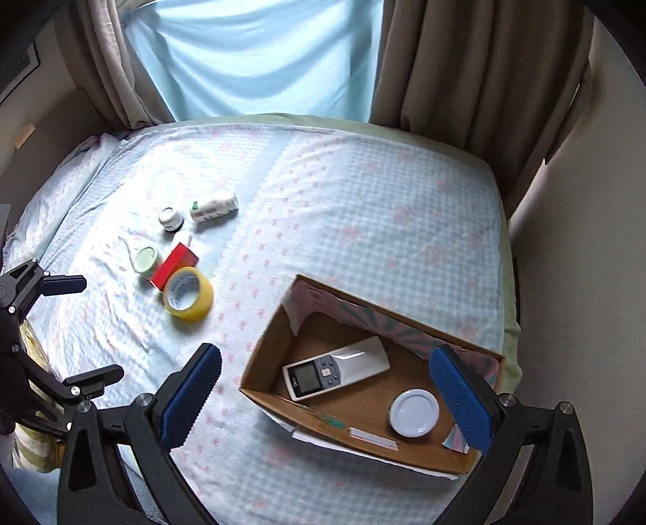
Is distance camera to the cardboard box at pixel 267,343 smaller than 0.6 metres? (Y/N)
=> Y.
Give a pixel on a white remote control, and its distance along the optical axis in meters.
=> 334,367, 0.333 metres
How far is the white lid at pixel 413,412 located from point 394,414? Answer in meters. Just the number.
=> 0.025
